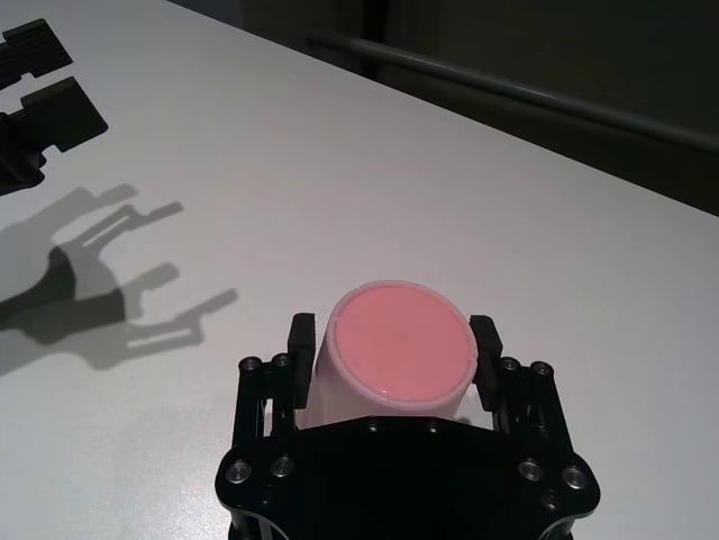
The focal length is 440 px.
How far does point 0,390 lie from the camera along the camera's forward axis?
216 millimetres

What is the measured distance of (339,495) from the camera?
0.097 meters

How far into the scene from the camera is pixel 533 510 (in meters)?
0.094

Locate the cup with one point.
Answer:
[400, 342]

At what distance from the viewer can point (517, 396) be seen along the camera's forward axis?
144 mm

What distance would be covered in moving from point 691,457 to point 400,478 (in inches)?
7.92

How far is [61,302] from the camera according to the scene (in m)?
0.246

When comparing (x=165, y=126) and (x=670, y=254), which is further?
(x=165, y=126)

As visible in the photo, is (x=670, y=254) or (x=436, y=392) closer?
(x=436, y=392)

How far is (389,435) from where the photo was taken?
0.355ft

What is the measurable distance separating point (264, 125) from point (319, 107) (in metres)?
0.049

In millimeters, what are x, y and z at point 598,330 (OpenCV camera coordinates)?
(138, 32, 257)

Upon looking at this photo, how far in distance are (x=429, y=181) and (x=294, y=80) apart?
15.6cm

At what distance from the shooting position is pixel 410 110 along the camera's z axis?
1.189ft

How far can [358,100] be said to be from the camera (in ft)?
1.201

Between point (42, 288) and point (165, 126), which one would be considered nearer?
point (42, 288)

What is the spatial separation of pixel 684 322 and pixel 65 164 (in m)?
0.416

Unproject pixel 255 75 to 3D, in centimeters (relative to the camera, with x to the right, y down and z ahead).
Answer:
(-9.1, -17.0, 37.7)
